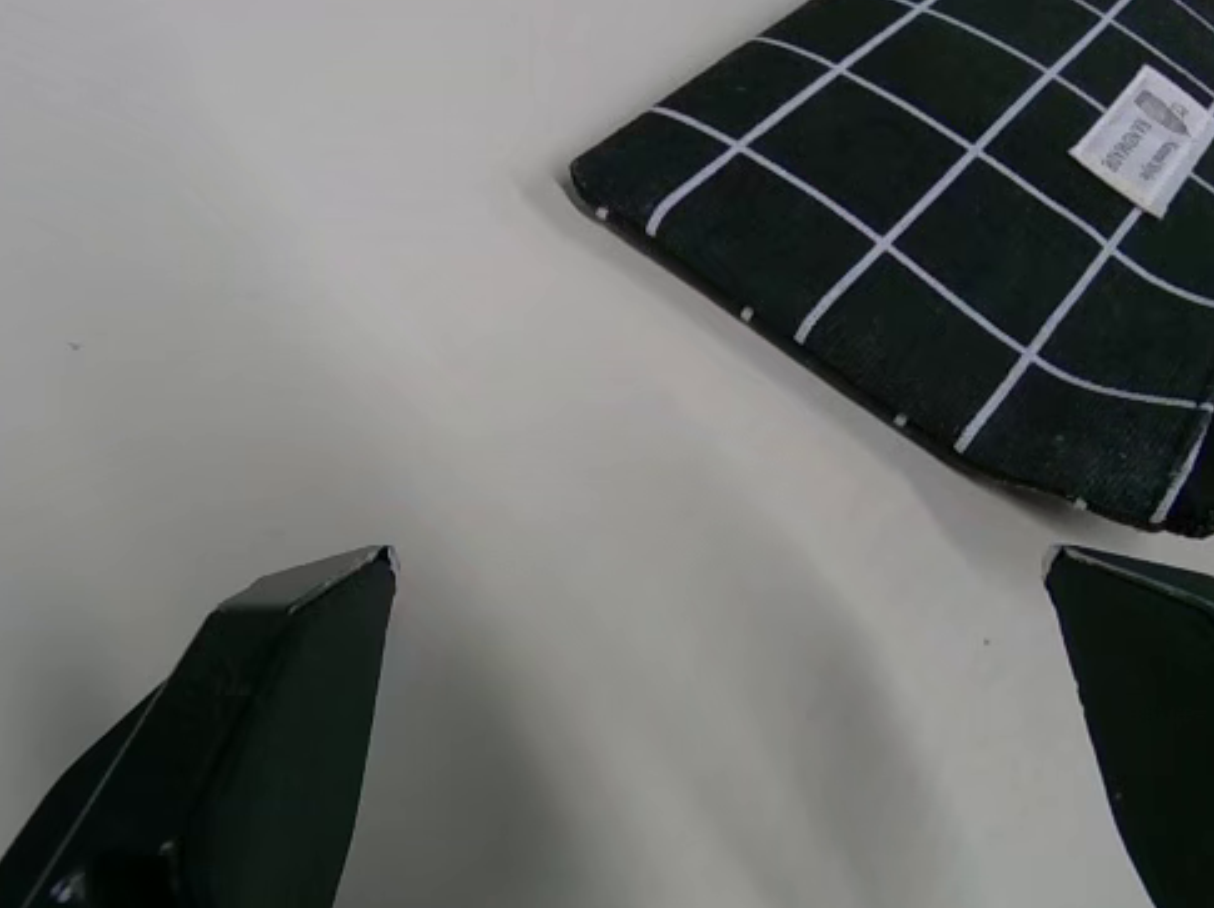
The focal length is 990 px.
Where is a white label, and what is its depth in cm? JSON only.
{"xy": [1155, 133], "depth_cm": 23.3}
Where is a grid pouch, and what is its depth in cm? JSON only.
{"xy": [1009, 183], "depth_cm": 20.9}
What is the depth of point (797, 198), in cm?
19.2
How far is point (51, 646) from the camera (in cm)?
12.2
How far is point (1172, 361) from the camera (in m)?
0.190
